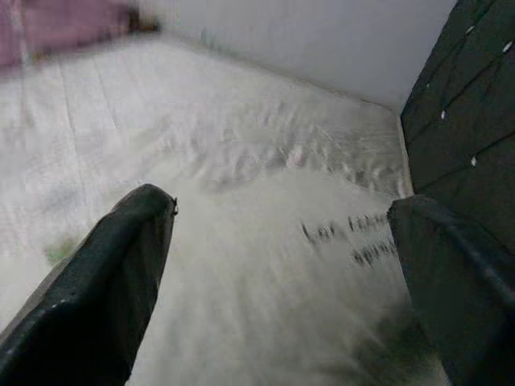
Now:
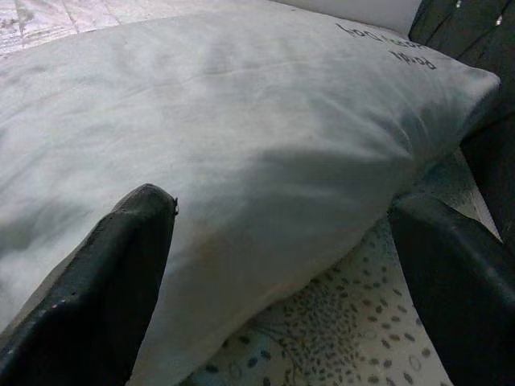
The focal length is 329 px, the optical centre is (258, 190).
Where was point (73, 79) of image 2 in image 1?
out of view
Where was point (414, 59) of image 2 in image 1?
[378, 251]
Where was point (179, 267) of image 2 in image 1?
out of view
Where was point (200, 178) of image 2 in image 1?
out of view
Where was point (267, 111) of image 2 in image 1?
out of view
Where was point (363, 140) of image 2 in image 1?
out of view
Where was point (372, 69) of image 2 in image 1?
[329, 297]
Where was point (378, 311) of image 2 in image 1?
out of view
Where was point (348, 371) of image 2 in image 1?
out of view
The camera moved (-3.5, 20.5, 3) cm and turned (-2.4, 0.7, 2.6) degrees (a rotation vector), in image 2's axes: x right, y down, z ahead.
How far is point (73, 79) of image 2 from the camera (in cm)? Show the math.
In image 1: out of view, so can't triangulate
Depth by eye ≈ 20.9 cm
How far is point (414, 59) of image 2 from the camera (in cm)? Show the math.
In image 1: (378, 251)
Lens distortion: small
Without the rotation = (378, 251) rotated by (2.4, -0.7, -2.6) degrees = (375, 231)
Shift in y = 231 - 59 = 172 px
Pixels from centre = 231 - 190 = 41 px
Depth = (focal length × move down - pixels from centre × move ahead) / shift = (329 × 20.5 - 41 × 3) / 172 = (6744.5 - 123) / 172 = 6621.5 / 172 = 38.5 cm
